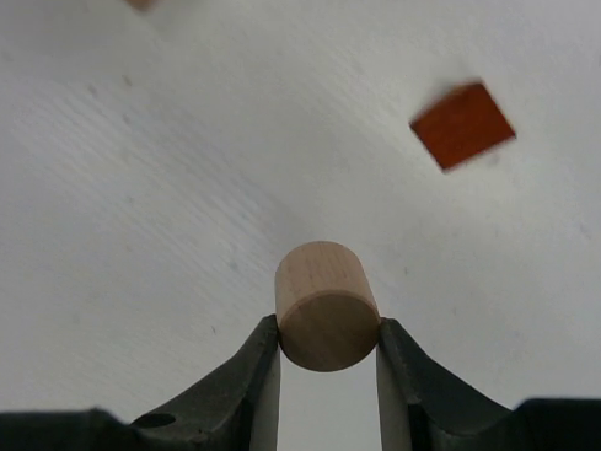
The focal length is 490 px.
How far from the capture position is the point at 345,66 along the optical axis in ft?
0.704

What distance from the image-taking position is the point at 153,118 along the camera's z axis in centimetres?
22.0

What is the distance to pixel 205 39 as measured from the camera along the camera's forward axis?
0.213m

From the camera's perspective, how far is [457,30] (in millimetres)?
211

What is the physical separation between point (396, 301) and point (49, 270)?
0.548 feet

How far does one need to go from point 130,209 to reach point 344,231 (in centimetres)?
9.9

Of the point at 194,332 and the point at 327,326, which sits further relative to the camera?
the point at 194,332

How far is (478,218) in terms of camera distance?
0.228 m

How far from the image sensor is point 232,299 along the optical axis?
0.782 ft

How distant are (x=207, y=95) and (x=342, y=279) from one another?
12.3 cm

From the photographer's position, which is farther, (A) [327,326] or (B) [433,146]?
(B) [433,146]

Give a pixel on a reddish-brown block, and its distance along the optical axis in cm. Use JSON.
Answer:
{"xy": [463, 123], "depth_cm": 20.4}

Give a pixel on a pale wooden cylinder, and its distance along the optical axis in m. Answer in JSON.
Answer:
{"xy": [328, 305], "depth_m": 0.128}

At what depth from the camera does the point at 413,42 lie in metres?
0.212

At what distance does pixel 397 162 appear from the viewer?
8.79 inches

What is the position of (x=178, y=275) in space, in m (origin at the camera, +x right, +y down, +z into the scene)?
(-0.058, 0.024, 0.236)

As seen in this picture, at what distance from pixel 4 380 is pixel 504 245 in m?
0.259

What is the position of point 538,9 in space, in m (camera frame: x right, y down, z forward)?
(0.104, -0.094, 0.208)

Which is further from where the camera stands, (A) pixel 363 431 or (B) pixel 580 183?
(A) pixel 363 431
